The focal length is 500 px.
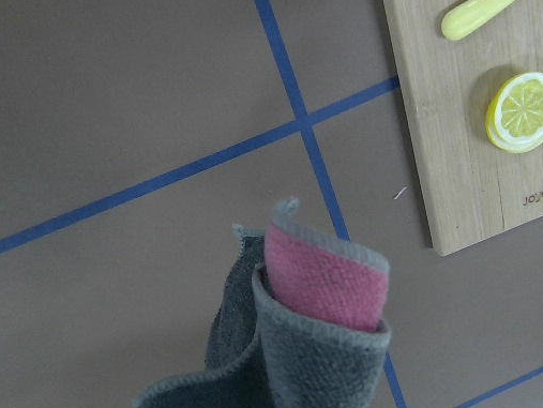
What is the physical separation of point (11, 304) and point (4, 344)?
0.039 meters

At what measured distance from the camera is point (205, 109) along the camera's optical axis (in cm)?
36.5

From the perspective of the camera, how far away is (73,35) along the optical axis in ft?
1.072

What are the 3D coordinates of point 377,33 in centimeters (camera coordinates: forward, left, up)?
(36.9, -7.9, 12.8)

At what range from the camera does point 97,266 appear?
0.398m

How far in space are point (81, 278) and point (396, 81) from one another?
294mm

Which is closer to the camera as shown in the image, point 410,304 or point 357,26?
point 357,26

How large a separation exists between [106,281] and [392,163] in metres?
0.254

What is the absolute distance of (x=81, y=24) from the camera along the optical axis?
32.5 centimetres

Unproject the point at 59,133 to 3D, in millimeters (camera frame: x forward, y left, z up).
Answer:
(350, 148, 49)

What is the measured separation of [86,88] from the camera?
13.45 inches

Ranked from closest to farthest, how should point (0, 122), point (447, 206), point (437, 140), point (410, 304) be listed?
1. point (0, 122)
2. point (437, 140)
3. point (447, 206)
4. point (410, 304)

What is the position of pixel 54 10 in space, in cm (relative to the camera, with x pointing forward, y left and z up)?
(31.8, 13.9, 12.4)

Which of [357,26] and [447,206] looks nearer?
[357,26]

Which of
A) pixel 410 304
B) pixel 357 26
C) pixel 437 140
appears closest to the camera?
pixel 357 26

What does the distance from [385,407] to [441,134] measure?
309 millimetres

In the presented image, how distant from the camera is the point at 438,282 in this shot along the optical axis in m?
0.482

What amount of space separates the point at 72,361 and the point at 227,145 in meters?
0.229

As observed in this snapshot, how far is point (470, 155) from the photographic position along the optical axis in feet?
1.355

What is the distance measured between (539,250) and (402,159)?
0.638ft

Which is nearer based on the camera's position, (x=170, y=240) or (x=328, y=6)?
(x=328, y=6)

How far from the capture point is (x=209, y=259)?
0.417m

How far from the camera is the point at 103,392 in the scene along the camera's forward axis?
449 millimetres
